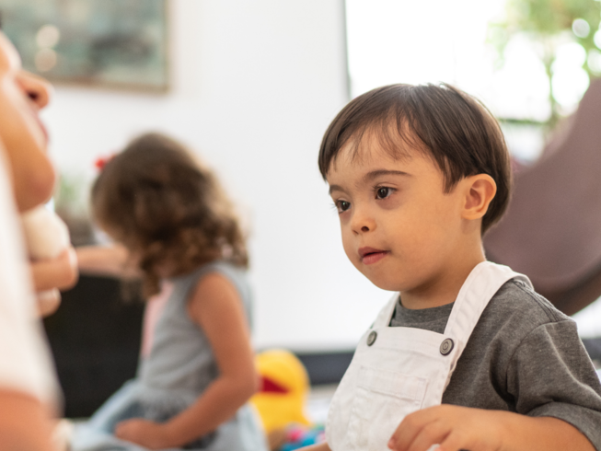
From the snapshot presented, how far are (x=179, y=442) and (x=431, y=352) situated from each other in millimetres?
616

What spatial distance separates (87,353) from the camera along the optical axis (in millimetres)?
2069

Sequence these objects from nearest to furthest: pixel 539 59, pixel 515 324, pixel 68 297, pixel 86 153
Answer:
pixel 515 324
pixel 68 297
pixel 86 153
pixel 539 59

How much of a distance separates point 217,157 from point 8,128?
2967 millimetres

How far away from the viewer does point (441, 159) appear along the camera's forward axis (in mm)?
766

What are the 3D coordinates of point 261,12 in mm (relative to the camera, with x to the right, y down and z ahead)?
(-190, -1041, 3528)

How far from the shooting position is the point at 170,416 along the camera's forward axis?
4.16 ft

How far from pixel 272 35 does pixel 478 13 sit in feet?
4.45

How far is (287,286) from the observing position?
3453 mm

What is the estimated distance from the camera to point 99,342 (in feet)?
6.82

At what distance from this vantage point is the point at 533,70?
4136 millimetres

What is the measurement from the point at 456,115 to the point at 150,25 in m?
2.73

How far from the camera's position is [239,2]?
346 centimetres

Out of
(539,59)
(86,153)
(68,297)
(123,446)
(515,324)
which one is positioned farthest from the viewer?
(539,59)

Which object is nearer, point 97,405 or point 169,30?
point 97,405

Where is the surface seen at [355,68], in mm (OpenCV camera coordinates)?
(290, -826, 3811)

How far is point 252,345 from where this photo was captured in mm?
1300

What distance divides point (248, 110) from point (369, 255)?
9.05 feet

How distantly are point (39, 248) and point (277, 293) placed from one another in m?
2.84

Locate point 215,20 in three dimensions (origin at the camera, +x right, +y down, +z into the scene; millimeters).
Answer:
(-400, -967, 3402)

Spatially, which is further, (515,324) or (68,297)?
(68,297)

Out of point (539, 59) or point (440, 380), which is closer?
point (440, 380)

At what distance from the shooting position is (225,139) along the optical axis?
11.1 ft
